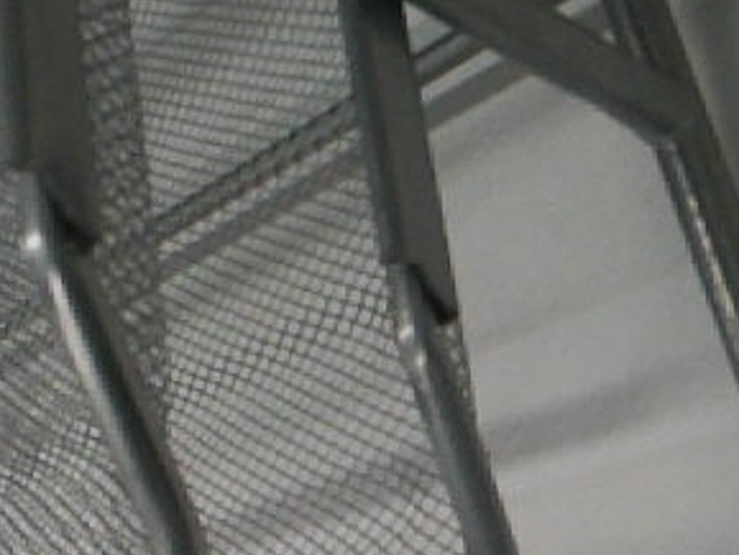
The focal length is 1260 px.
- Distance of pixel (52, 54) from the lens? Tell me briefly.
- I'd estimate 14.3 cm.
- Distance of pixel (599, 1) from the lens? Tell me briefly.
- I'd estimate 22.4 cm.
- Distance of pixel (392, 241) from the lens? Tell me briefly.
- I'd estimate 17.8 cm.
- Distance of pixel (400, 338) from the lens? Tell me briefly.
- I'd estimate 17.8 cm.
